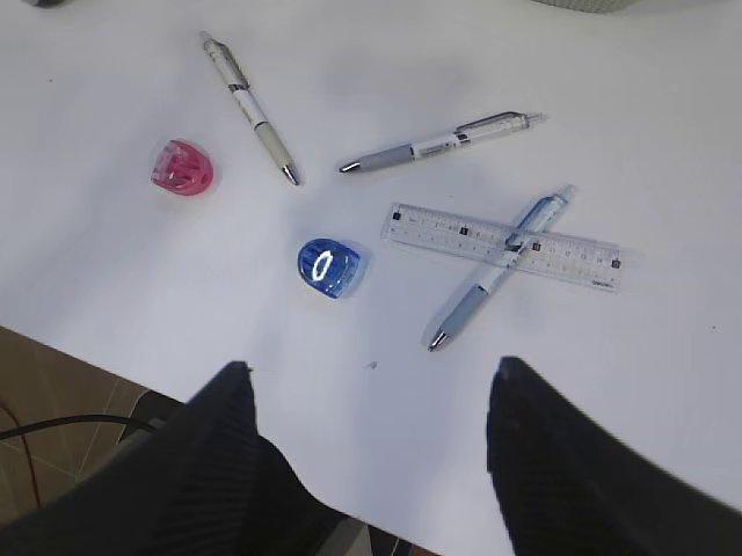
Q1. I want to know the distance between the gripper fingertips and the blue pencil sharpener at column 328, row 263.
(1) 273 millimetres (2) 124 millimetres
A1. (1)

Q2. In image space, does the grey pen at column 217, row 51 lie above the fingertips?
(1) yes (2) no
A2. (1)

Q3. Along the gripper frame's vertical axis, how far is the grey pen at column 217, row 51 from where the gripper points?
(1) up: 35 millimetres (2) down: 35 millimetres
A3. (1)

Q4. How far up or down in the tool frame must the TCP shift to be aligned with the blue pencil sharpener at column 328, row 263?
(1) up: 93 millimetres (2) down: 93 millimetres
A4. (2)

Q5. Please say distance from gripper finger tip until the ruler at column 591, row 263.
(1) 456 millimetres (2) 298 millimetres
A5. (2)

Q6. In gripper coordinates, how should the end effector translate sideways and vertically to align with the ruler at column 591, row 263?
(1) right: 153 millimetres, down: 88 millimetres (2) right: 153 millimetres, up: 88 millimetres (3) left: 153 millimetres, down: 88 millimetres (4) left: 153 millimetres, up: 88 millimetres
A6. (1)

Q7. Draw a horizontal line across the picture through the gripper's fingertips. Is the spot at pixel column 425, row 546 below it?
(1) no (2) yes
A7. (2)

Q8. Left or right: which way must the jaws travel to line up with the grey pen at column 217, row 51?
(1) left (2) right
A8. (1)

